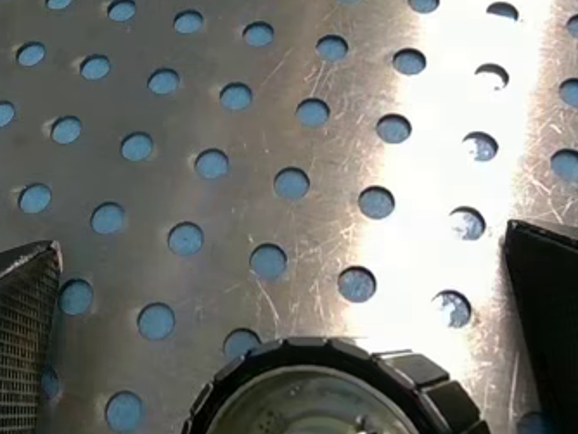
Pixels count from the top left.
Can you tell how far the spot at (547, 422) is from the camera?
3.9 inches
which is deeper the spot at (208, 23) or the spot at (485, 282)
the spot at (208, 23)
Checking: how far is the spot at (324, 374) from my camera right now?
3.4 inches
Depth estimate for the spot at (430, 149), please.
4.6 inches
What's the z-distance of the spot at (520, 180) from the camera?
4.5 inches
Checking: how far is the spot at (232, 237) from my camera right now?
4.5 inches
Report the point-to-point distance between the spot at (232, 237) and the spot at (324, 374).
1.3 inches
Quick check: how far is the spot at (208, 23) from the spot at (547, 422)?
3.5 inches
